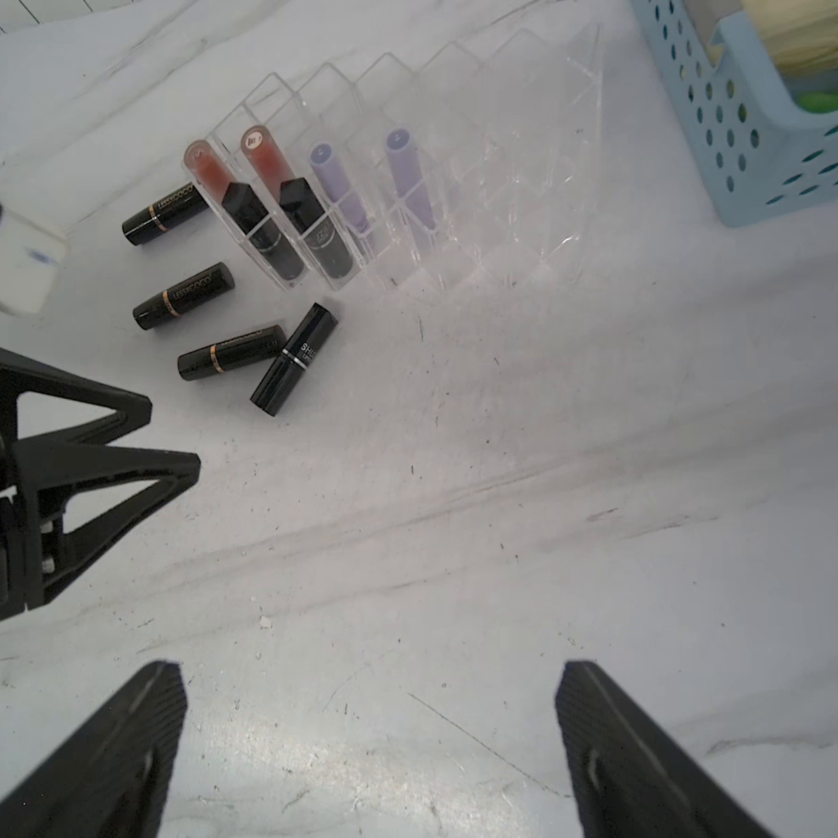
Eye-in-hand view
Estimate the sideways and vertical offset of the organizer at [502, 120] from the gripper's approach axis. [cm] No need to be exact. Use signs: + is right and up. 9, 12
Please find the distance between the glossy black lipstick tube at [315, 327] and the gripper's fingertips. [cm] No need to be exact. 25
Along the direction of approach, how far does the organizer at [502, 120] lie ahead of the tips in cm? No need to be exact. 32
